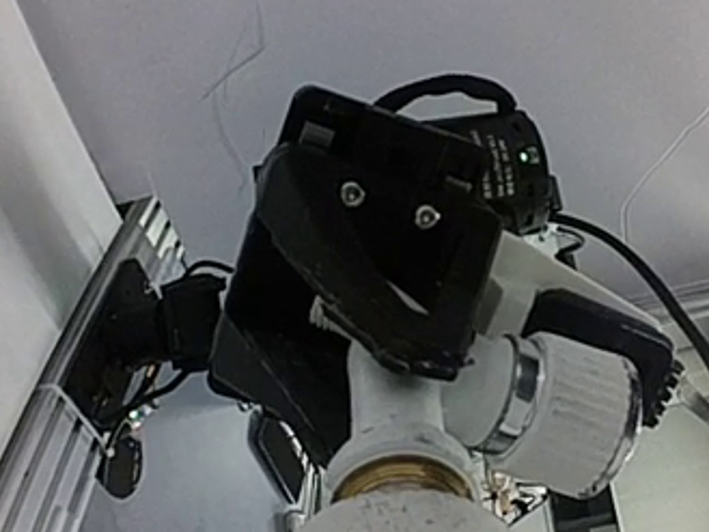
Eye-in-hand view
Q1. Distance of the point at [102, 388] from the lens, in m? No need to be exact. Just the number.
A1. 0.67

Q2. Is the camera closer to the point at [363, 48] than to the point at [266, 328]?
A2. No.

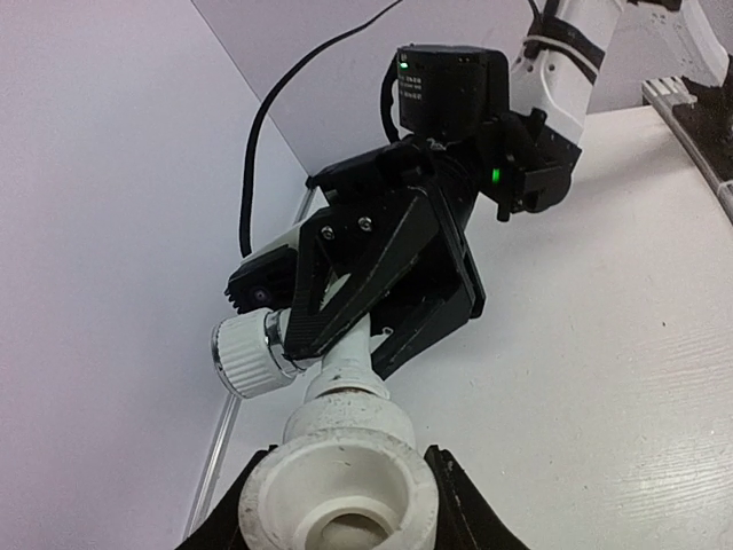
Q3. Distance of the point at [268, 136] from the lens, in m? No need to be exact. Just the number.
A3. 0.78

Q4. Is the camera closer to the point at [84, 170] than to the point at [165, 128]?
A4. Yes.

